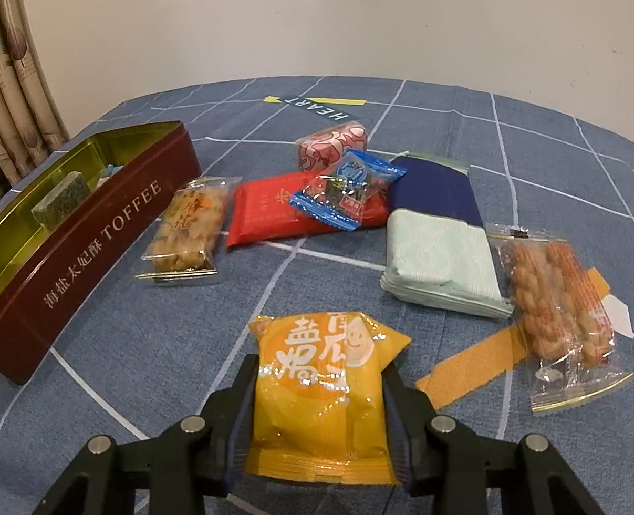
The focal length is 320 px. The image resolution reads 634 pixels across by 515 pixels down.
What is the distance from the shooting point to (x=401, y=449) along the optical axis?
0.07 meters

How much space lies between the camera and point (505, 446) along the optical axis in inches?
2.56

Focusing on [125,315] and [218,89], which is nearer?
[125,315]

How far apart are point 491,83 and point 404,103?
0.496ft

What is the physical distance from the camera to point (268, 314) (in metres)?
0.15

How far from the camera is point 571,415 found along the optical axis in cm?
9.2

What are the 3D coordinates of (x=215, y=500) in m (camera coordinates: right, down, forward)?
(-0.038, 0.089, 0.090)

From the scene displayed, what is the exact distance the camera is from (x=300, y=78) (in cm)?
45.6

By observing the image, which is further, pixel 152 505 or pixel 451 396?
pixel 451 396

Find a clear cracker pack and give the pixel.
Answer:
(188,228)

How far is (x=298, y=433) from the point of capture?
89 mm

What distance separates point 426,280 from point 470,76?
0.38 m

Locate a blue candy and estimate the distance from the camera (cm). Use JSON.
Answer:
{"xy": [346, 189], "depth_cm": 16.9}

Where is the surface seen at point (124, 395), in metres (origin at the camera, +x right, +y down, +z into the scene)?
(-0.093, 0.065, 0.125)

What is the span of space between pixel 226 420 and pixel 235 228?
131 millimetres

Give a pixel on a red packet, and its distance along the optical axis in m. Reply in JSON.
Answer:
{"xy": [280, 207], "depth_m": 0.188}

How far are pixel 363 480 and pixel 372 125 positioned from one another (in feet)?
0.96

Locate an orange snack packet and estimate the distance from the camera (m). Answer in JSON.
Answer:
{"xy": [322, 397], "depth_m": 0.091}

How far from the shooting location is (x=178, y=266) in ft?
0.55

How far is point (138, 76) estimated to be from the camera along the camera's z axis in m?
0.57

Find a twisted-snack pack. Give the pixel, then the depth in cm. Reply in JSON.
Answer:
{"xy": [559, 302], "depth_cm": 11.4}

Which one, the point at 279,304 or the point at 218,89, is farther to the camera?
the point at 218,89
